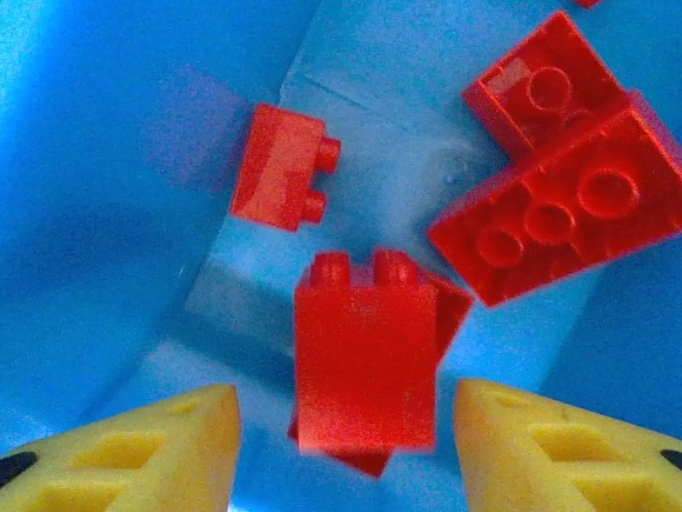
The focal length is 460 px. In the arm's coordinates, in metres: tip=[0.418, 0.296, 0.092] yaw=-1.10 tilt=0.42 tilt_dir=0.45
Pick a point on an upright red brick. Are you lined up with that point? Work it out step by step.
Upright red brick: pixel (365, 364)
Going straight down, the gripper lands at: (347, 386)
Offset right in the picture ≈ 0.004 m
Offset up in the picture ≈ 0.005 m
Picture right, in the arm's axes = (cos(yaw), sin(yaw)) = (cos(-1.10), sin(-1.10)) = (0.454, -0.891)
Picture up, in the arm's axes = (-sin(yaw), cos(yaw)) = (0.891, 0.454)
Move = offset right * picture right + offset up * picture up = 0.004 * (0.454, -0.891) + 0.005 * (0.891, 0.454) = (0.006, -0.001) m
Target = tip + move = (0.418, 0.296) + (0.006, -0.001) = (0.424, 0.295) m
Distance to move = sqrt(0.006^2 + (-0.001)^2) = 0.006 m
Lined up (within 0.02 m)? 0.006 < 0.02, so yes
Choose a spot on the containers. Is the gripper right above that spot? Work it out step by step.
Containers: pixel (60, 124)
Going straight down, the gripper lands at: (347, 386)
Offset right in the picture ≈ -0.034 m
Offset up in the picture ≈ 0.050 m
Picture right, in the arm's axes = (cos(yaw), sin(yaw)) = (cos(-1.10), sin(-1.10)) = (0.454, -0.891)
Picture up, in the arm's axes = (-sin(yaw), cos(yaw)) = (0.891, 0.454)
Move = offset right * picture right + offset up * picture up = -0.034 * (0.454, -0.891) + 0.050 * (0.891, 0.454) = (0.029, 0.053) m
Target = tip + move = (0.418, 0.296) + (0.029, 0.053) = (0.447, 0.349) m
Distance to move = sqrt(0.029^2 + 0.053^2) = 0.060 m
Lined up (within 0.02 m)? 0.060 >= 0.02, so no
